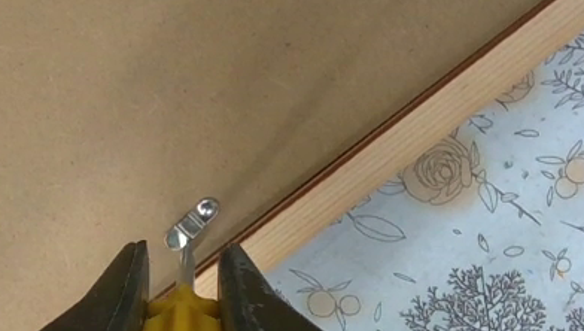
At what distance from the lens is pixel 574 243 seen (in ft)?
0.86

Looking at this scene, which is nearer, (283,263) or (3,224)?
(3,224)

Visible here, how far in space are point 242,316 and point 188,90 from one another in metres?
0.14

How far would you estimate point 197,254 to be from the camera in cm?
23.8

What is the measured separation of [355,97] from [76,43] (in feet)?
0.33

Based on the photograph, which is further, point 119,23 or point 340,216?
point 340,216

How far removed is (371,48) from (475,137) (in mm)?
53

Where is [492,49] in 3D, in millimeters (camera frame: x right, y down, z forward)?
(67, -39, 233)

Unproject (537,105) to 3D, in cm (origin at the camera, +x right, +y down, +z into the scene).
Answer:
(8.7, -2.2, 25.0)

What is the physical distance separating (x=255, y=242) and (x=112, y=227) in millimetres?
53

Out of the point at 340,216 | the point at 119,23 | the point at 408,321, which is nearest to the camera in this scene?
the point at 119,23

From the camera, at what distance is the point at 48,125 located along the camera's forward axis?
22.1 cm

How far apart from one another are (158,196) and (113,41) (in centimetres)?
5.8

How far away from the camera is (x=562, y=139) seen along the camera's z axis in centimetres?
25.4

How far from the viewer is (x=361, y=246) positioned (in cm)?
25.2

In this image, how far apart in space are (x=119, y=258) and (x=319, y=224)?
120mm

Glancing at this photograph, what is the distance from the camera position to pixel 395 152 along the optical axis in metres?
0.24

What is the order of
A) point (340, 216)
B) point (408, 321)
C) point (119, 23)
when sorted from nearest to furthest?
1. point (119, 23)
2. point (340, 216)
3. point (408, 321)

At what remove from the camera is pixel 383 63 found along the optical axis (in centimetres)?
23.4

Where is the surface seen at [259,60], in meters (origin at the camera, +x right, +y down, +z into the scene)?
(-0.012, -0.037, 0.227)

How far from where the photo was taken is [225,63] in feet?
0.74

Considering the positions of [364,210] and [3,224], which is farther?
[364,210]

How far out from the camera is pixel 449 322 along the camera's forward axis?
0.26 meters
